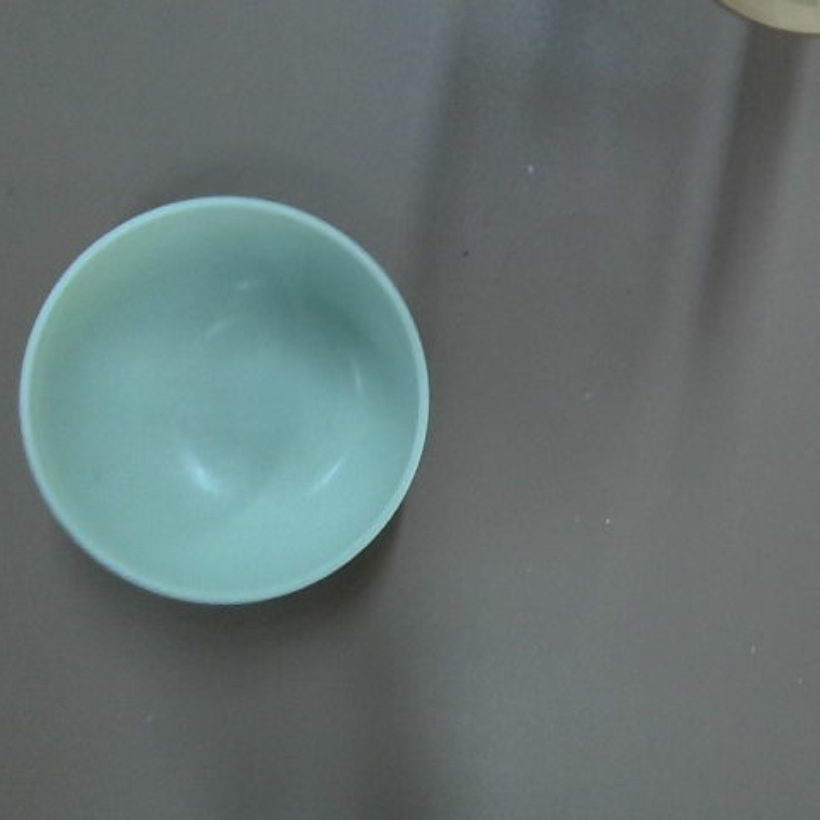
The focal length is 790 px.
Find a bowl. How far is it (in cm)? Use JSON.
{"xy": [224, 388], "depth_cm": 31.5}
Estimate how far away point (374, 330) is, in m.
0.292
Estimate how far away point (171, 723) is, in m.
0.319
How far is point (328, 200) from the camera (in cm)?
32.4
